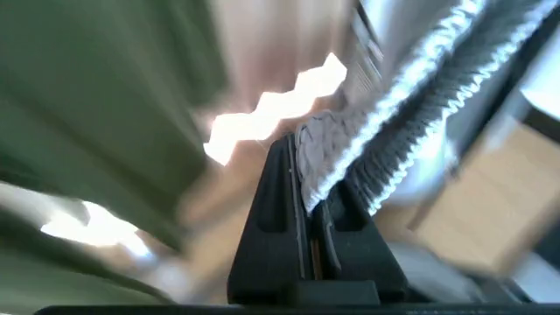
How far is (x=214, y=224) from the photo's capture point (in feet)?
2.776

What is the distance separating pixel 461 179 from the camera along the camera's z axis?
3.136 feet

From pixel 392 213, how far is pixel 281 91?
520mm

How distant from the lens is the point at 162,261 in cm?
78.1

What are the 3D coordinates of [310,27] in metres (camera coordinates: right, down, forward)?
(0.092, -0.350, 0.753)

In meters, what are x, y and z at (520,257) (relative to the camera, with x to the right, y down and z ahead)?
(0.711, 0.292, 0.801)

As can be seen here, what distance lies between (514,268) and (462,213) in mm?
194

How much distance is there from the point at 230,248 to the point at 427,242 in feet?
1.928

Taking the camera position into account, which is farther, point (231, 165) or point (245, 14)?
point (231, 165)

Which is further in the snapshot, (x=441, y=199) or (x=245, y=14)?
(x=441, y=199)

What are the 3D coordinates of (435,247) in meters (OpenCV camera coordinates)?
(0.475, 0.267, 0.828)

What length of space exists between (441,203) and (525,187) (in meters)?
0.302

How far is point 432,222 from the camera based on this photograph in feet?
2.843

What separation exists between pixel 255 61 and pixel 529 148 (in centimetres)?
104.0

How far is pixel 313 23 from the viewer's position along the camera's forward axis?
0.747 metres

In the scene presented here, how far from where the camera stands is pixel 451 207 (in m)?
0.893

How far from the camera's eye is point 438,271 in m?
0.547

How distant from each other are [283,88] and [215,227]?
47.3 centimetres

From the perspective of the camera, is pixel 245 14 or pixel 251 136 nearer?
pixel 245 14

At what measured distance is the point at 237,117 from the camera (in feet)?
2.803

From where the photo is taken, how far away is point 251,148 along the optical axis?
976mm
